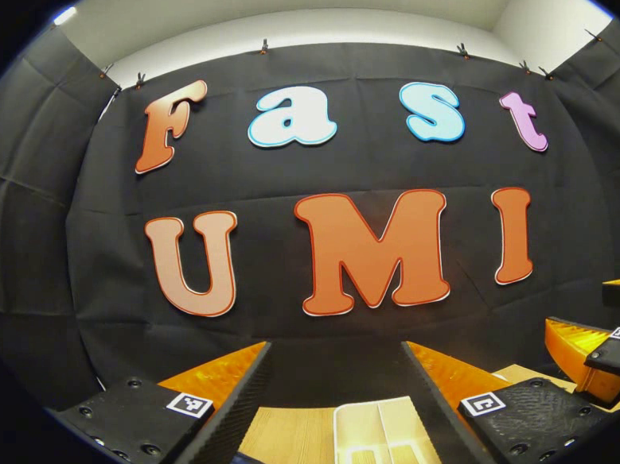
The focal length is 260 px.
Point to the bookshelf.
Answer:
(382,443)

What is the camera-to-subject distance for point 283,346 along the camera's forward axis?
0.510m

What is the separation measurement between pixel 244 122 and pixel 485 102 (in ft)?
2.145

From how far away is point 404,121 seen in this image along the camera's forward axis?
1.628 feet

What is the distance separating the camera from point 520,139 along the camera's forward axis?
47.4 cm

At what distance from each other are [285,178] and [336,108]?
223mm

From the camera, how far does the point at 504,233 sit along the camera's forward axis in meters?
0.456

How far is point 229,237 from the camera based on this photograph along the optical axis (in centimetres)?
52.0

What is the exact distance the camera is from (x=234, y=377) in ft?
0.305

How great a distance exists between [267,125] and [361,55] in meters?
0.375

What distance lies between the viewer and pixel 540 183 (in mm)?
459

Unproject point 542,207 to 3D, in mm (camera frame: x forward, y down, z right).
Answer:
(452, -67, 598)

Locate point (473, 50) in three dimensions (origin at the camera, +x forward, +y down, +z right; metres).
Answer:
(0.510, -0.708, 0.536)

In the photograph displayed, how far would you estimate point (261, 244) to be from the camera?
51.1cm

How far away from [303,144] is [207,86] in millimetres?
369

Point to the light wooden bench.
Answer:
(294,443)
